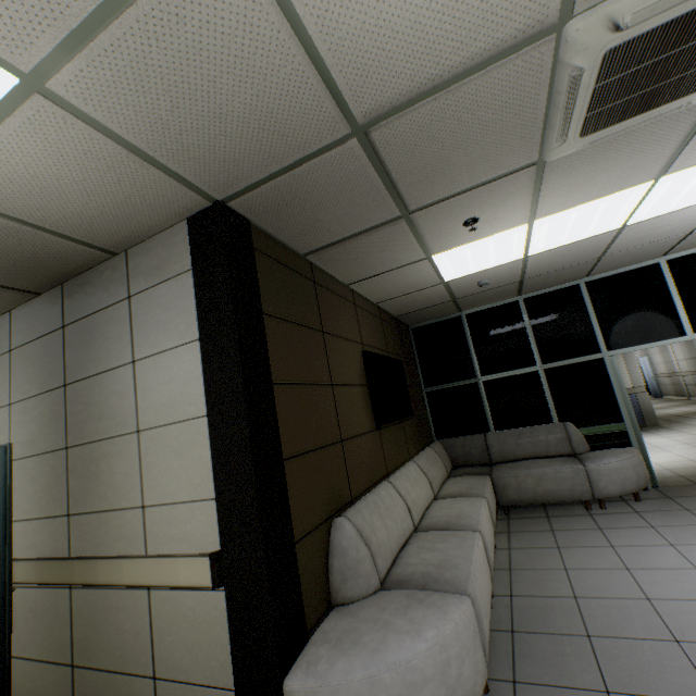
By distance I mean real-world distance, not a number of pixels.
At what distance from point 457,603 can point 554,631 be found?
1.13m

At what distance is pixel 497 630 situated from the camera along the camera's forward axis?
2688mm

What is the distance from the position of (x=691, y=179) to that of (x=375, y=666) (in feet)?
14.6

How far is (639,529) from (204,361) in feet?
16.1

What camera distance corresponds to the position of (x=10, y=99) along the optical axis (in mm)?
1431

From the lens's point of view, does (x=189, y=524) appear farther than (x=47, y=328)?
No

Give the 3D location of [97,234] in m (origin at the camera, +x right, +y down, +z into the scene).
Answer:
(-1.70, -0.77, 2.35)

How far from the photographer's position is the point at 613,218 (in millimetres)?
3602

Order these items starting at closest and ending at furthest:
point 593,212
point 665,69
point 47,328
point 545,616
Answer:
point 665,69
point 545,616
point 47,328
point 593,212

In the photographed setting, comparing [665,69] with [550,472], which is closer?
[665,69]

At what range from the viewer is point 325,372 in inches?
122

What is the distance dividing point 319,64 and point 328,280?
2224 mm

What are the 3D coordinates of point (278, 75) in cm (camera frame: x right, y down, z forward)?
(-30, -119, 152)

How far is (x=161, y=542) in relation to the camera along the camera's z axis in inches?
85.7

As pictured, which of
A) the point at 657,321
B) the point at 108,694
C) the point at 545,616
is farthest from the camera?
the point at 657,321

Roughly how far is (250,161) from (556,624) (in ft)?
12.6

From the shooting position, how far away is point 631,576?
3047 millimetres

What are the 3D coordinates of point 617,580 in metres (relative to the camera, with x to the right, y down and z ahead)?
(2.35, 2.03, 3.04)

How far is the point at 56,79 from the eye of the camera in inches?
54.2

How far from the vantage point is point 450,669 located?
1803 millimetres

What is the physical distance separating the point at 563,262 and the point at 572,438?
8.81ft

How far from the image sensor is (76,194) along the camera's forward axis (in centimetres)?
197

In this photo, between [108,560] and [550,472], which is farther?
[550,472]
